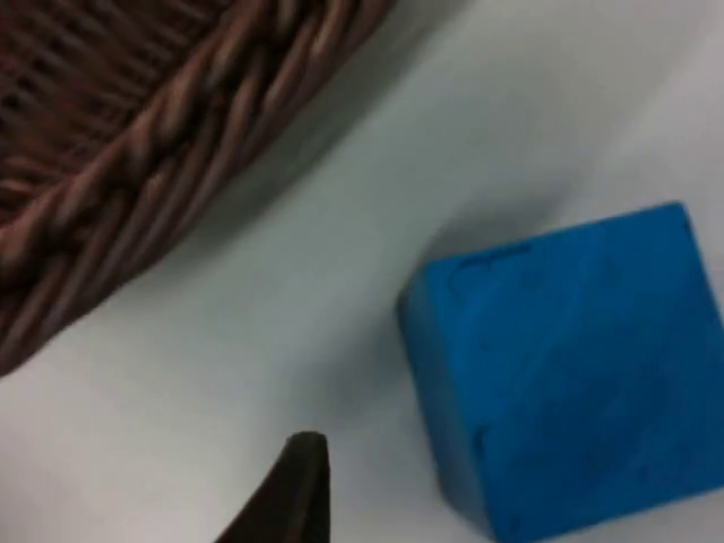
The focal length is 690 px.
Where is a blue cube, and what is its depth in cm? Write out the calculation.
Pixel: (577, 362)
Edges: (538, 236), (610, 518)
Apparent size = sqrt((610 - 538)**2 + (518 - 236)**2) = 291 px
Physical size ~ 4.9 cm
Depth = focal length * physical size / apparent size = 690 * 4.9 / 291 = 11.6 cm
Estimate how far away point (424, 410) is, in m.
0.16
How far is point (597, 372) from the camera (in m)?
0.12
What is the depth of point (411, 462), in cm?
16.1
